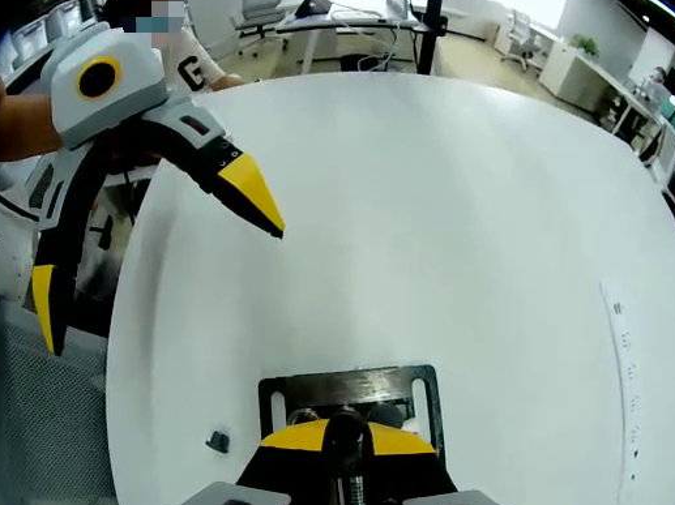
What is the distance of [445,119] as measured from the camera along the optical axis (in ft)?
1.220

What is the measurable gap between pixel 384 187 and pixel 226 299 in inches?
7.82

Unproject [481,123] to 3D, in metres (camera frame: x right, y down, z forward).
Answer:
(0.229, -0.219, 0.374)

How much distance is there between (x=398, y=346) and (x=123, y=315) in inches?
11.10

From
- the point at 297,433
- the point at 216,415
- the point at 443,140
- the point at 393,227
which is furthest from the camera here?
the point at 443,140

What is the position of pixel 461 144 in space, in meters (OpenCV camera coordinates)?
(0.170, -0.157, 0.340)

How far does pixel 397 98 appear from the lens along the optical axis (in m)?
0.401

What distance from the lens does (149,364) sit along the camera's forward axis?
0.202 m

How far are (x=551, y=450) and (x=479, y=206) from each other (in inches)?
10.67

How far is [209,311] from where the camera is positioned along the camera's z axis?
0.229 metres

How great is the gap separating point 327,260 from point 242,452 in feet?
0.599

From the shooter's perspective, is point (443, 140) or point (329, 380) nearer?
point (329, 380)

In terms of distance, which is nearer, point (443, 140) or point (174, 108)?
point (174, 108)

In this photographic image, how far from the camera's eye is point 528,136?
0.370 m

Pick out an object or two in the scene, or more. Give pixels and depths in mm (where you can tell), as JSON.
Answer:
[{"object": "dark vise", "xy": [302, 397], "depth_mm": 150}, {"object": "white power strip", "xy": [626, 390]}]

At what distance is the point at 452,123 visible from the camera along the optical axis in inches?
14.46

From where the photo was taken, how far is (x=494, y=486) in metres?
0.141

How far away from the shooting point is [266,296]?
0.769ft
